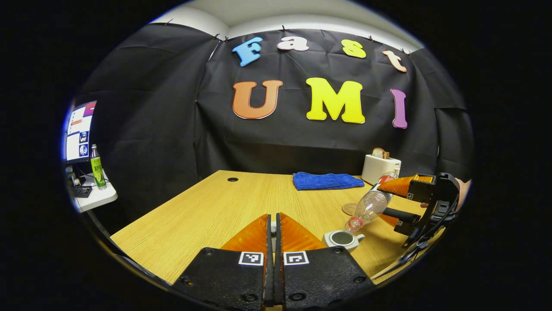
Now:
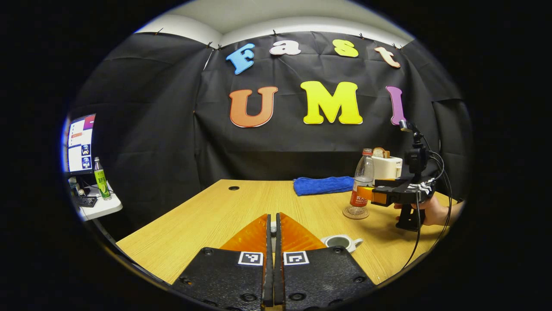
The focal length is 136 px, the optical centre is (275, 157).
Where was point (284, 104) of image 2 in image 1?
[288, 98]
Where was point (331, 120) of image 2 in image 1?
[334, 117]
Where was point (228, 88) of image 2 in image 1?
[232, 79]
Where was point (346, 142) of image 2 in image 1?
[347, 140]
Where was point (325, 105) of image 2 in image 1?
[329, 102]
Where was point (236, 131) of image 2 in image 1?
[238, 122]
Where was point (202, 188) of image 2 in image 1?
[200, 178]
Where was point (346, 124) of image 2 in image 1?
[348, 122]
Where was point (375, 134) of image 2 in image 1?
[376, 135]
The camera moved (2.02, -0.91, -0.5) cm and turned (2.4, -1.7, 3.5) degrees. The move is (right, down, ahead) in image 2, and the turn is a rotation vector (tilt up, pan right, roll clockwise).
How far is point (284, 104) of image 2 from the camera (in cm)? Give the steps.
Same point in image 1: (288, 98)
Lens distortion: too large to triangulate
Depth ≈ 66.8 cm
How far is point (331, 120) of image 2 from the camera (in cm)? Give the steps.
Same point in image 1: (334, 117)
Lens distortion: too large to triangulate
Depth ≈ 62.7 cm
